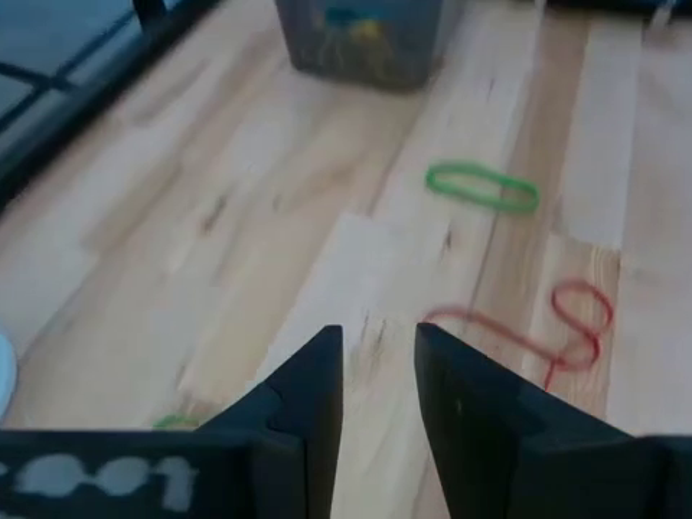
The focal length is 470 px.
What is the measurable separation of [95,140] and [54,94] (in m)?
1.789

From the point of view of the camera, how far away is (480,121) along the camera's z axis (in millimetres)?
365

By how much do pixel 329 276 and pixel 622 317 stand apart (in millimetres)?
171

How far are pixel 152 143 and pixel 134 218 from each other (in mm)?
77

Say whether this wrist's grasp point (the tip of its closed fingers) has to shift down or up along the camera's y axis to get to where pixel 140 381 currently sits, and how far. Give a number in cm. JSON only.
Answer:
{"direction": "down", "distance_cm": 4.7}

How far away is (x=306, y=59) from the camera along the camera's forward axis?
381 millimetres

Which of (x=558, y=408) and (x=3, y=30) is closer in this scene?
(x=558, y=408)

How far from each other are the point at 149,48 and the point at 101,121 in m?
0.094

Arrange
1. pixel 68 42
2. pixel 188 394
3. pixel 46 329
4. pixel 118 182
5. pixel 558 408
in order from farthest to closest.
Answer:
pixel 68 42
pixel 118 182
pixel 46 329
pixel 188 394
pixel 558 408

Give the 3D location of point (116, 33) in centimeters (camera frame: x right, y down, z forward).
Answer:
(-101.8, -99.8, 204.6)

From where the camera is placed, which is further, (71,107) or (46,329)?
(71,107)

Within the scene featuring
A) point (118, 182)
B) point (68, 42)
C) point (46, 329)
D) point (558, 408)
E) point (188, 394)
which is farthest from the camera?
point (68, 42)

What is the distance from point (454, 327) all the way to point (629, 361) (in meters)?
0.094

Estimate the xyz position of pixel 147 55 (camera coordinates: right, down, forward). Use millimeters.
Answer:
(-181, -186, 423)

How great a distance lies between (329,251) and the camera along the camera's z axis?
11.75 inches

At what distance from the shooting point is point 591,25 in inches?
17.27

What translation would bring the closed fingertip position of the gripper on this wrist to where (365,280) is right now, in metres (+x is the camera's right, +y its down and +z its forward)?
(0.003, -0.008, 0.176)

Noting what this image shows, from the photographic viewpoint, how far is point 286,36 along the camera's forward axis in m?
0.375

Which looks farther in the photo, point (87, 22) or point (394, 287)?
point (87, 22)

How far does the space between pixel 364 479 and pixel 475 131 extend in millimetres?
261

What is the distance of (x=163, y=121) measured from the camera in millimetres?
379

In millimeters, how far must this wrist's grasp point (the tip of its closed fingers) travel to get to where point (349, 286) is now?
174

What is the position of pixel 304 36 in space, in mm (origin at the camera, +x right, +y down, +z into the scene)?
(-32, -170, 357)

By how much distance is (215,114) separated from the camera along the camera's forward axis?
15.01 inches

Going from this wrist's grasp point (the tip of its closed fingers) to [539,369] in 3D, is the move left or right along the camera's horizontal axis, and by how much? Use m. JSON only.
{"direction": "right", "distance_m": 0.095}

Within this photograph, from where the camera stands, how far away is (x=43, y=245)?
1.014 feet

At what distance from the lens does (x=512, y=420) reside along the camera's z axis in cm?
6.3
